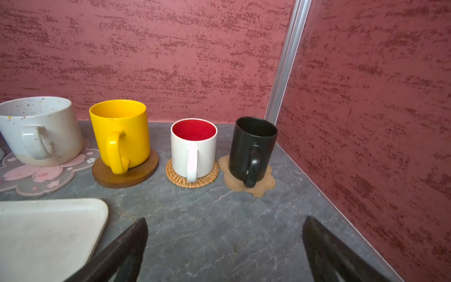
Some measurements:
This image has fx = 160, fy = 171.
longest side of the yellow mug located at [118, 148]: 119 millimetres
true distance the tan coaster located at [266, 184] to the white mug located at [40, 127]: 385 millimetres
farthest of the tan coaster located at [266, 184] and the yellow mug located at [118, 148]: the tan coaster
